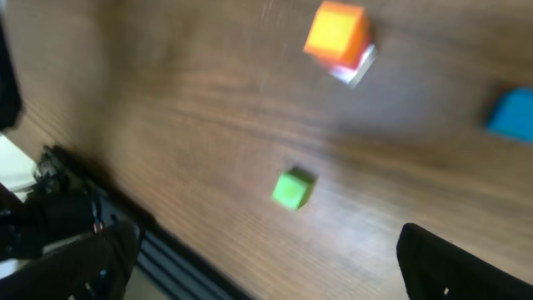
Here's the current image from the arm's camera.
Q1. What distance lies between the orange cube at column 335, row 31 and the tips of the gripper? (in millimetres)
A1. 138

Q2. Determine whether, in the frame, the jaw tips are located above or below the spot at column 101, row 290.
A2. above

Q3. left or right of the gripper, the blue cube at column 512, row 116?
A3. right

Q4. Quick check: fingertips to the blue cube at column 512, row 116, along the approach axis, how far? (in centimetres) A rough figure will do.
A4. 9

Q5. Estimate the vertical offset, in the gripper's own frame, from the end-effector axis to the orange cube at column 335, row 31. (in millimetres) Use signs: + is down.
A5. -60

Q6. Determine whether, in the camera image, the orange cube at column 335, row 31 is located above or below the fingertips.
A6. above

